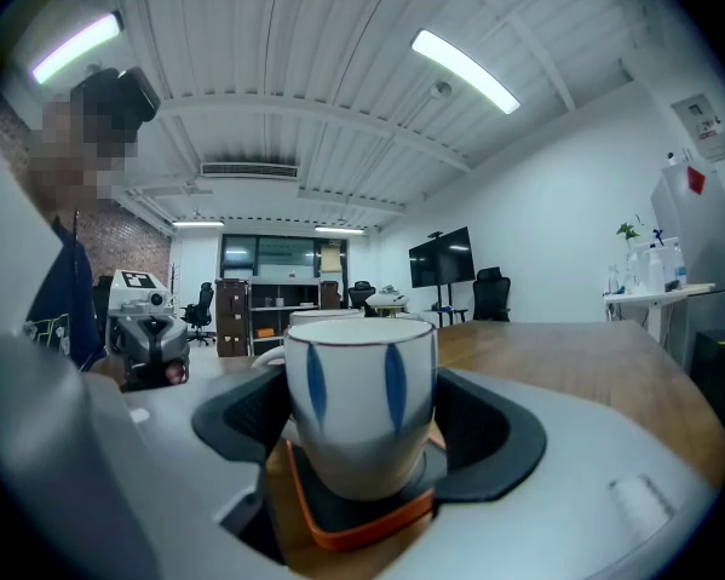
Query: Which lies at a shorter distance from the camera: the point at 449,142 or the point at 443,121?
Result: In the depth comparison of the point at 449,142 and the point at 443,121, the closer one is the point at 443,121.
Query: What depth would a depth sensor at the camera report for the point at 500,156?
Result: From where the picture was taken, the point at 500,156 is about 1.85 meters away.
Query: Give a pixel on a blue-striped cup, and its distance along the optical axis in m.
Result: 362,394, 0.05 meters
